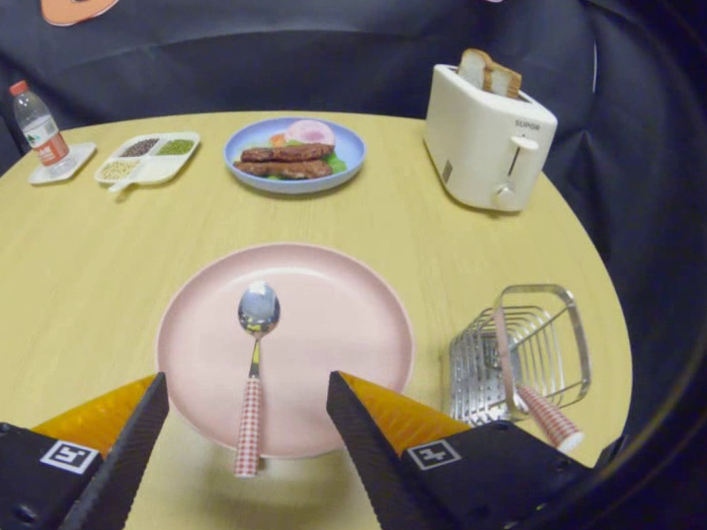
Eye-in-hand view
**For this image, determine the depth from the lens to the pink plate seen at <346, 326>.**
Approx. 26.4 cm

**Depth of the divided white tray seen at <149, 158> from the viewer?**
Approx. 38.8 cm

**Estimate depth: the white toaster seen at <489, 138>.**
Approx. 31.7 cm

